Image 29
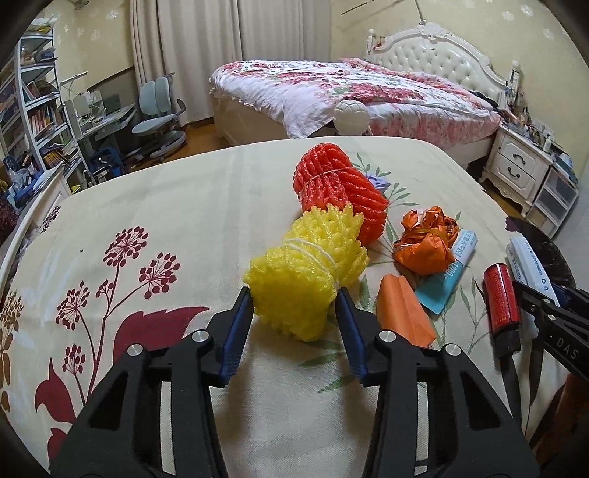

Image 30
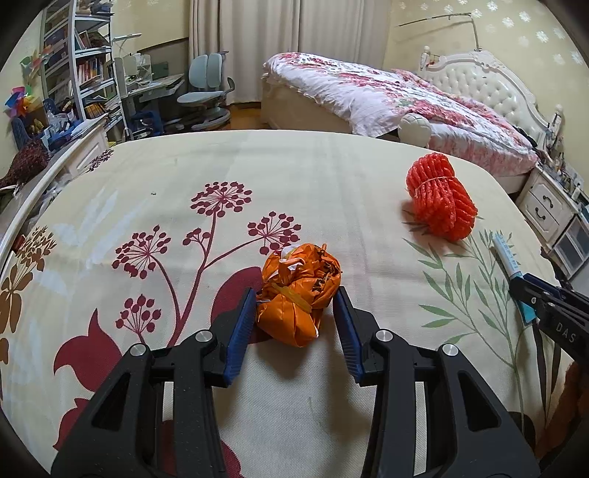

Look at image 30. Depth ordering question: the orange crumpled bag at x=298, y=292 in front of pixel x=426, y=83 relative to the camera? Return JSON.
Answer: {"answer": true}
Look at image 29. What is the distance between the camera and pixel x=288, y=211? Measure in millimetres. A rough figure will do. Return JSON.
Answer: {"answer_mm": 196}
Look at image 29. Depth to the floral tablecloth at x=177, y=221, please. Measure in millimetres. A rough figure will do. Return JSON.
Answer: {"answer_mm": 195}
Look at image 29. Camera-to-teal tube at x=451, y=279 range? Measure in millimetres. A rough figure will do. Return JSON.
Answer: {"answer_mm": 130}
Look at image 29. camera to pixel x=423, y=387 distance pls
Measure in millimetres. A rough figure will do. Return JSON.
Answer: {"answer_mm": 92}
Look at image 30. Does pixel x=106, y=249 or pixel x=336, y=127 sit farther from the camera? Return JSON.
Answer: {"answer": "pixel x=336, y=127"}
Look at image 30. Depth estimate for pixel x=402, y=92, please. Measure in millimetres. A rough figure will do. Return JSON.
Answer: {"answer_mm": 672}
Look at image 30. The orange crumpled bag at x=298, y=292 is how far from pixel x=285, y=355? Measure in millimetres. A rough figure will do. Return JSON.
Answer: {"answer_mm": 40}
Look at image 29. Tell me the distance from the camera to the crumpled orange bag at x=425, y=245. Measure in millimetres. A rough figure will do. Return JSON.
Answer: {"answer_mm": 126}
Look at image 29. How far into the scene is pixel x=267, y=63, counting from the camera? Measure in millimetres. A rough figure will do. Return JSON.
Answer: {"answer_mm": 1514}
